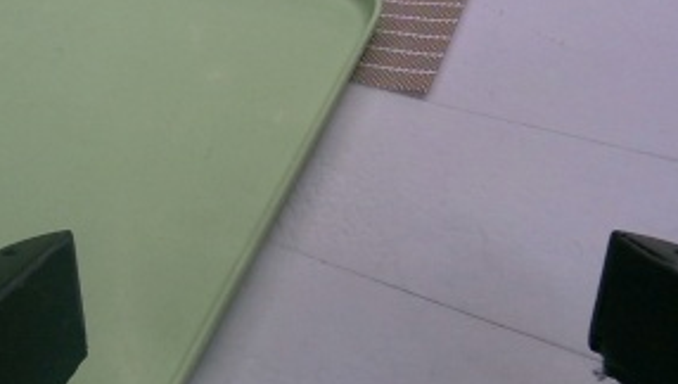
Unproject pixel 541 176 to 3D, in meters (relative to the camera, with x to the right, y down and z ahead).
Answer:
(0.081, -0.006, 0.217)

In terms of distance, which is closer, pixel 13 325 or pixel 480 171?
pixel 13 325

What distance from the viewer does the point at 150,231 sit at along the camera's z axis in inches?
8.20

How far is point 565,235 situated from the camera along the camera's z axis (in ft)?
0.66

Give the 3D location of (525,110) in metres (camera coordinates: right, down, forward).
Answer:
(0.081, -0.036, 0.237)

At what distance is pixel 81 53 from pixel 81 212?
0.11 m

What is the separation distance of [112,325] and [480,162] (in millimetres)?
161

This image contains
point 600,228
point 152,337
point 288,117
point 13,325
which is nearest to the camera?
point 13,325

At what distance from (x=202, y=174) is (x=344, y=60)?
9.1 cm

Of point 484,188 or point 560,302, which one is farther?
point 484,188

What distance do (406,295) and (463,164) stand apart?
6.4cm

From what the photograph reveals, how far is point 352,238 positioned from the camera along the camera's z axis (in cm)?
20.5

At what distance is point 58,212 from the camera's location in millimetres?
216

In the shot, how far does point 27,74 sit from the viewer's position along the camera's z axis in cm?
26.9

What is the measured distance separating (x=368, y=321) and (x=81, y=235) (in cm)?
12.5

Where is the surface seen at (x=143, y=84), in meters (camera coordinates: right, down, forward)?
(-0.100, -0.055, 0.258)

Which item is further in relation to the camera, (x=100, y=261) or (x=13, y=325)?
(x=100, y=261)

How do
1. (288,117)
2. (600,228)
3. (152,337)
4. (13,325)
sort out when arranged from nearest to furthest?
(13,325), (152,337), (600,228), (288,117)

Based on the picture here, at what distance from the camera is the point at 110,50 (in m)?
0.27

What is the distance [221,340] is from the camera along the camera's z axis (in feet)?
0.60

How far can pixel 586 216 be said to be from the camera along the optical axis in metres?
0.21

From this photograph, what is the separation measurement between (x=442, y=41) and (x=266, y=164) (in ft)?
0.36

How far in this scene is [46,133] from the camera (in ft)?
0.80
